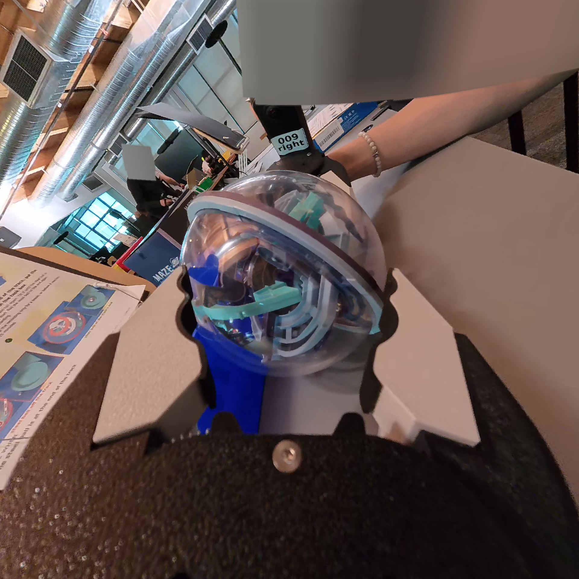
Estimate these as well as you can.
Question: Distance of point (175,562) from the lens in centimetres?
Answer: approx. 3.8 cm

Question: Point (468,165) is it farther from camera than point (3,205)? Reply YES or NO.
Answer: NO

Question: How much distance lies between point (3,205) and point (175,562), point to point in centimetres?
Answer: approx. 656.6 cm

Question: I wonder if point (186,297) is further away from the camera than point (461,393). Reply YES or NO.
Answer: YES

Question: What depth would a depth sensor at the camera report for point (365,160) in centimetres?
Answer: approx. 33.5 cm

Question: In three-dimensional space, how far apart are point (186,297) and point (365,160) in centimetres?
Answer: approx. 33.0 cm

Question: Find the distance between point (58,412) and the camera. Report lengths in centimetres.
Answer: approx. 6.1 cm

